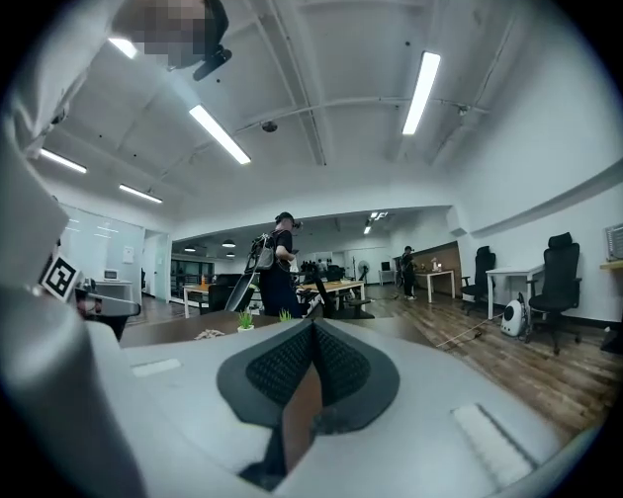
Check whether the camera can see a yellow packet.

no

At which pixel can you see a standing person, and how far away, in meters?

x=278, y=261, 1.3 m

